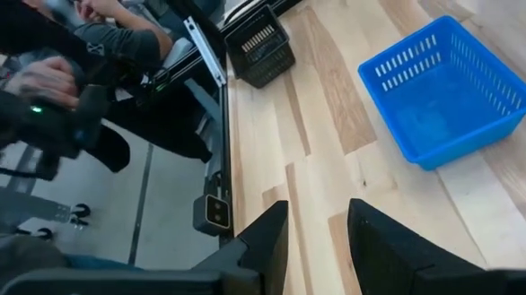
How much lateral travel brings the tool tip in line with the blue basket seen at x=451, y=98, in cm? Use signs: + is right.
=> 17.8
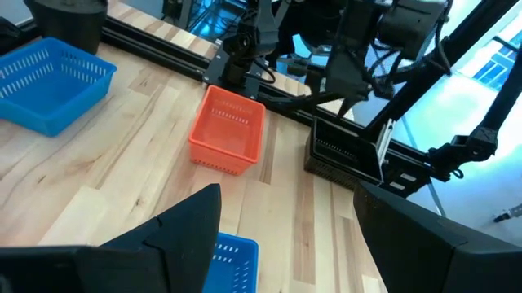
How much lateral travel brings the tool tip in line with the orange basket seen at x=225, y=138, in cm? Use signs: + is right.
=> -8.5
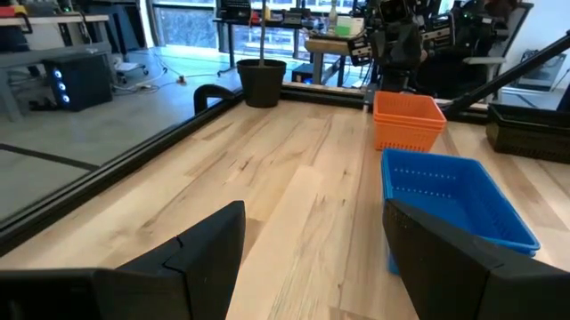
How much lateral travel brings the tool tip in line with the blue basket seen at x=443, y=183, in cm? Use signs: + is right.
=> 18.7
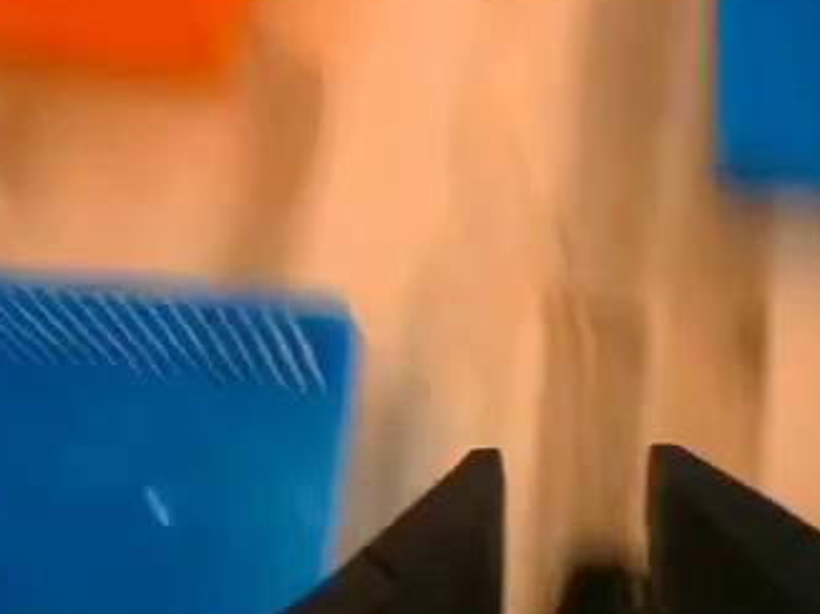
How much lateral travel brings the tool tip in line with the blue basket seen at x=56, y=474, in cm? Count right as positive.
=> -15.7
